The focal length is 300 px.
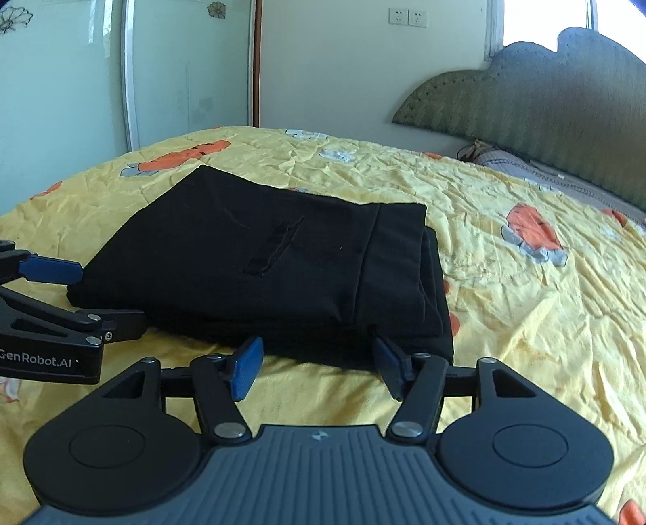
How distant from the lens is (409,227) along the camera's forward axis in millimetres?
236

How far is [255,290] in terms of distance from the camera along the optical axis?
0.574 feet

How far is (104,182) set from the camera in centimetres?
38.5

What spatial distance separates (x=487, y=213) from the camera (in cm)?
36.5

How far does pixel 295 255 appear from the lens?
20.9 cm

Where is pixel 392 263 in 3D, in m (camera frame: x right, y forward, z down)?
(0.051, 0.206, -0.004)

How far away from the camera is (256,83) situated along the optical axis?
1364 mm

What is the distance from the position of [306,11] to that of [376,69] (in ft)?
1.59

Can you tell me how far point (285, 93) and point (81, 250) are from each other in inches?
57.11

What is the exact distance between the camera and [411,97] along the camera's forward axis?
1.14m

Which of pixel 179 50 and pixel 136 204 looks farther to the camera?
pixel 179 50

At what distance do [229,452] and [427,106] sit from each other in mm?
1412

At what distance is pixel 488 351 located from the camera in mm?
171

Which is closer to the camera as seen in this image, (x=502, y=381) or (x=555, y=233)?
(x=502, y=381)

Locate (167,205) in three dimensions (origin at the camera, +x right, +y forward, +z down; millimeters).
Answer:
(-148, 265, -63)

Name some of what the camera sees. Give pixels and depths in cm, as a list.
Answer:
- mirrored wardrobe door (182, 69): 92.0 cm
- pants (263, 267): 19.6 cm
- bedspread (525, 323): 18.6 cm

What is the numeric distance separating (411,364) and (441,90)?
136.7cm

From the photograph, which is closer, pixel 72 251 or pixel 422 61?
pixel 72 251
